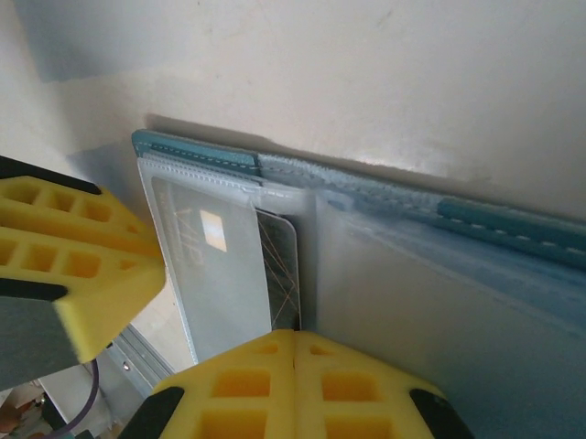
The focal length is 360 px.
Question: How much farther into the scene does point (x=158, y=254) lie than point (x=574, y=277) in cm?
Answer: 9.3 centimetres

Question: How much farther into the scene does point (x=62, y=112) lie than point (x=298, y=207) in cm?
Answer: 9.8 centimetres

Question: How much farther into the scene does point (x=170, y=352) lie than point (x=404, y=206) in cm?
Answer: 16.4 centimetres

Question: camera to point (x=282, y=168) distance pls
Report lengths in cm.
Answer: 7.9 centimetres

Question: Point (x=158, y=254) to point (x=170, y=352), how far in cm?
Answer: 11.2 centimetres

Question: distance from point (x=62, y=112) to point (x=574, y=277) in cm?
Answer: 20.5 centimetres

